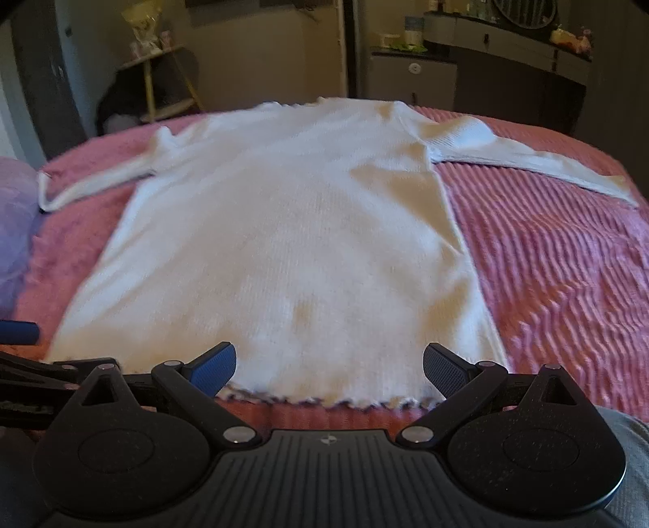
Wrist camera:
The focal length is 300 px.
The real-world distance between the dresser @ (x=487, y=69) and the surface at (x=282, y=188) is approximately 65.1 inches.
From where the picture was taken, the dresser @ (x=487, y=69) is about 48.1 inches away.
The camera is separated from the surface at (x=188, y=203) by 14.4 inches.
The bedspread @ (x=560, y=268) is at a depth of 9.6 inches.
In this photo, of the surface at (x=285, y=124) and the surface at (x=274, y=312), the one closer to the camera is the surface at (x=274, y=312).
